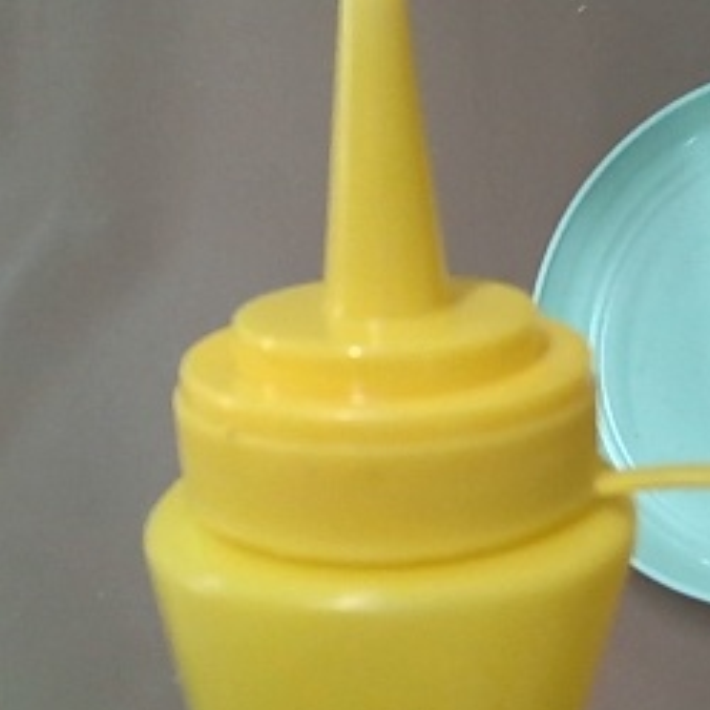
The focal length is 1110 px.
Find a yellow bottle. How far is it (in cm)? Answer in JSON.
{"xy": [373, 668], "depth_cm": 8.5}
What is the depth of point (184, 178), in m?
0.602
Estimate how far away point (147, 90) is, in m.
0.629
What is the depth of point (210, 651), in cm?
8.9
